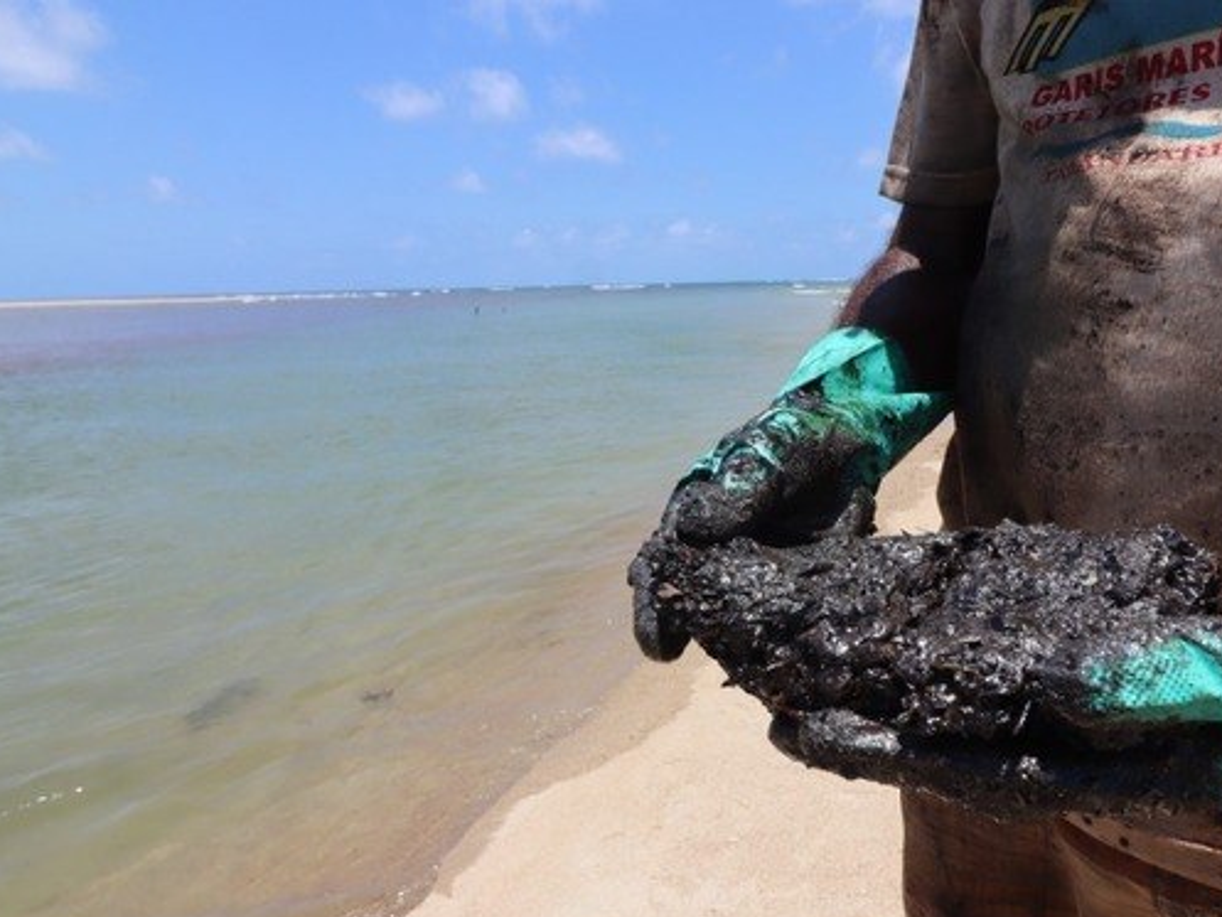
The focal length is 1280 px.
Query: For the log: distance between the clump of crude oil seen at (923,618) and the green rubber glove seen at (795,465)? (in inches)
Result: 5.9 in
Query: Tell me how far into the scene the green rubber glove seen at (795,465) sits, measured from the camera. (in inches)
Result: 23.2 in
